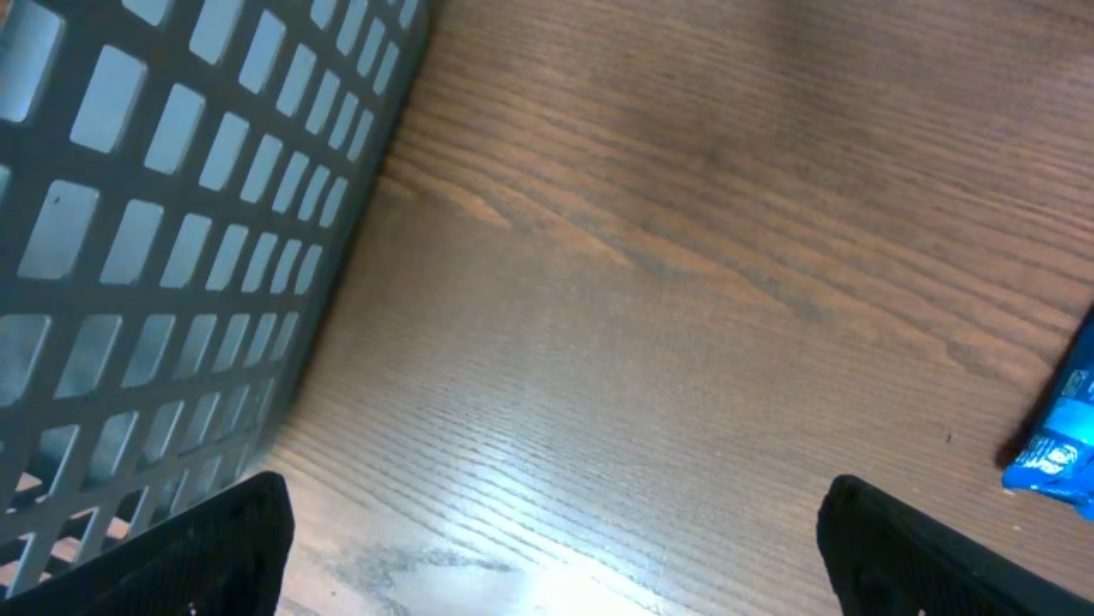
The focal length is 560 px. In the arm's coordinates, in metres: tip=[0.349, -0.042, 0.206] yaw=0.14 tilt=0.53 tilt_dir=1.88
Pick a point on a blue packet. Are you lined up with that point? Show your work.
Blue packet: pixel (1050, 469)
Going straight down, the gripper lands at: (588, 394)
Offset right in the image ≈ 0.224 m
Offset up in the image ≈ -0.031 m
Image right, in the arm's axes = (cos(yaw), sin(yaw)) = (cos(0.14), sin(0.14)) = (0.990, 0.140)
Image up, in the arm's axes = (-sin(yaw), cos(yaw)) = (-0.140, 0.990)
Move = offset right · image right + offset up · image up = 0.224 · (0.990, 0.140) + (-0.031) · (-0.140, 0.990) = (0.226, 0.001) m
Goal = tip + move = (0.349, -0.042) + (0.226, 0.001) = (0.575, -0.041) m
Distance to move = √(0.226² + 0.001²) = 0.226 m
Lined up (within 0.02 m)? 0.226 ≥ 0.02, so no
